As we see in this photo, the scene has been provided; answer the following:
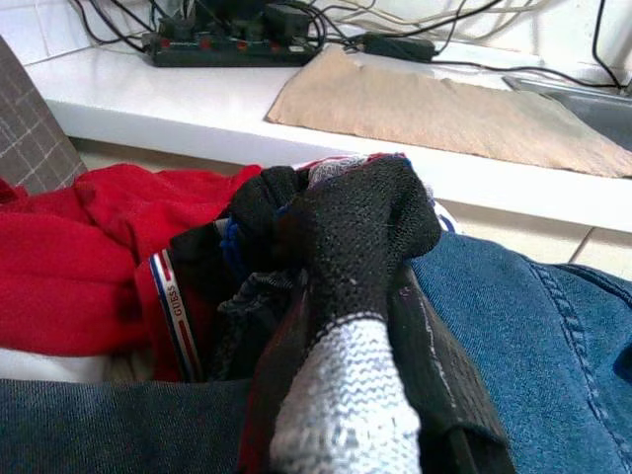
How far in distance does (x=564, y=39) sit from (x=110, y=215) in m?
0.91

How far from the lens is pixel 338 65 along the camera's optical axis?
63.1cm

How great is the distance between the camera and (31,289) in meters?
0.20

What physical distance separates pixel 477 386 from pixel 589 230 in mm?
442

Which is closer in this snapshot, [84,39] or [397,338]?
[397,338]

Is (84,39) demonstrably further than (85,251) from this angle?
Yes

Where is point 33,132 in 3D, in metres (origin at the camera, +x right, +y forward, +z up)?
(-0.245, 0.339, 0.090)

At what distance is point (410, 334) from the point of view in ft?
0.21

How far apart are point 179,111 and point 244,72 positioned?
17.6 cm

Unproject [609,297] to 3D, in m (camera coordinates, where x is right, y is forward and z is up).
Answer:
(0.120, 0.165, -0.024)

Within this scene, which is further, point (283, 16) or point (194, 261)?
point (283, 16)

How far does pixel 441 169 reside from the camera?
0.38m

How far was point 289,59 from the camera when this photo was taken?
2.089 ft

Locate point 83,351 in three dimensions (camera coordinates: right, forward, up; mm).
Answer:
(-114, 193, -54)

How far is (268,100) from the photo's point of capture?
488mm

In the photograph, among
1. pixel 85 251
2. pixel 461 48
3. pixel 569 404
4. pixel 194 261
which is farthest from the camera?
pixel 461 48

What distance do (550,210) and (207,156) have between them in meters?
0.36

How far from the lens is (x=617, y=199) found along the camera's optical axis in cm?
38.8

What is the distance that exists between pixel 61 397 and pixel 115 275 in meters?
0.10

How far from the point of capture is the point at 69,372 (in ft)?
0.61

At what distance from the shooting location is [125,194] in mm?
265

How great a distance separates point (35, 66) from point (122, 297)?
404 millimetres

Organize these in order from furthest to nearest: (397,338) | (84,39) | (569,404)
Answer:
(84,39), (569,404), (397,338)
